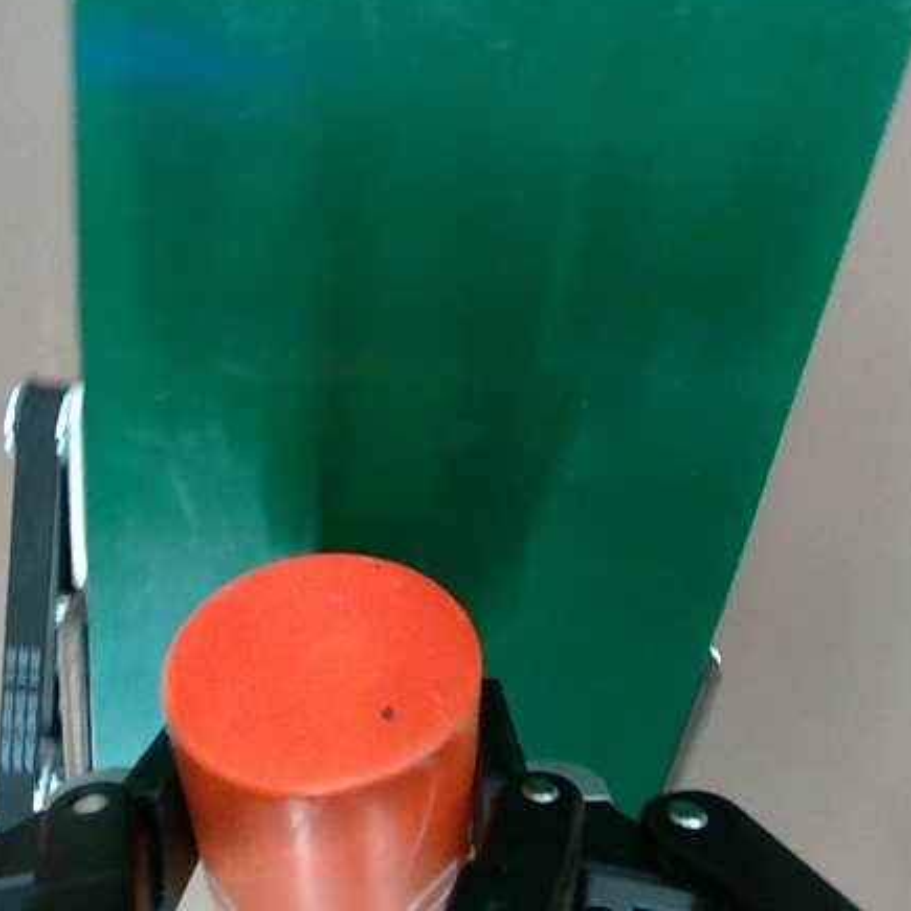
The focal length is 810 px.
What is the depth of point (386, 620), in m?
0.118
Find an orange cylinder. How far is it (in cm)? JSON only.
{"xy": [321, 681], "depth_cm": 10.7}
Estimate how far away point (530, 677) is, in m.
0.196
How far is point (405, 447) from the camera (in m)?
0.171
